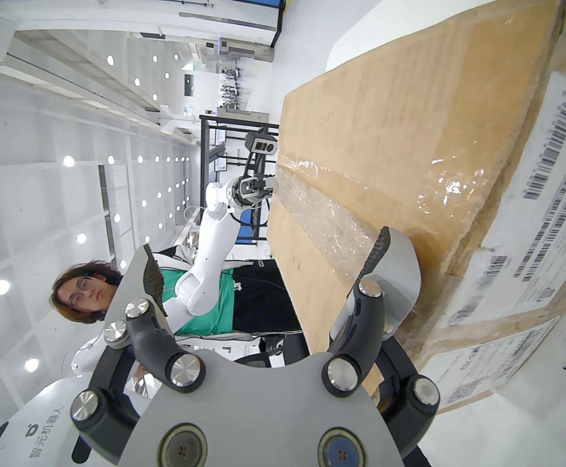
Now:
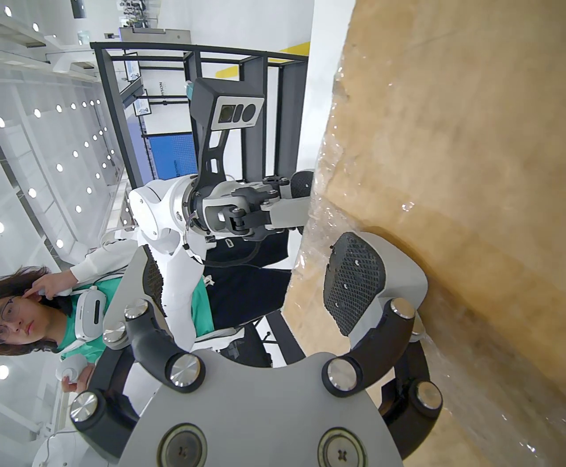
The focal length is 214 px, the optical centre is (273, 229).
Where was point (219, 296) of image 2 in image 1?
[243, 301]
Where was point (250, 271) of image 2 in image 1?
[271, 289]
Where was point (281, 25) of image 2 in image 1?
hidden
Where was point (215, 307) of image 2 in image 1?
[237, 310]
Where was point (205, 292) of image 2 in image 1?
[233, 295]
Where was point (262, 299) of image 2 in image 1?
[277, 315]
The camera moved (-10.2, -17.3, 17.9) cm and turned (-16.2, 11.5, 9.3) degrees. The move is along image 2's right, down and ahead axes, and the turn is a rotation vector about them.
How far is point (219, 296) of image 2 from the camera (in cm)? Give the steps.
Match in image 1: (243, 301)
Lens distortion: small
Without the rotation = (243, 301) rotated by (16.2, -11.5, -9.3) degrees = (208, 247)
Parallax in y = 247 − 296 = -49 px
Pixels from centre = 247 − 229 = 18 px
Depth = (focal length × move down − pixels from centre × move ahead) ÷ parallax = (214 × (-17.3) − 18 × 17.9) ÷ (-49) = (-3702.2 − 322.2) ÷ (-49) = -4024.4 ÷ (-49) = 82.1 cm
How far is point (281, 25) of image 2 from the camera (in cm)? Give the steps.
Match in image 1: hidden, so can't triangulate
Depth by eye ≈ 142.2 cm
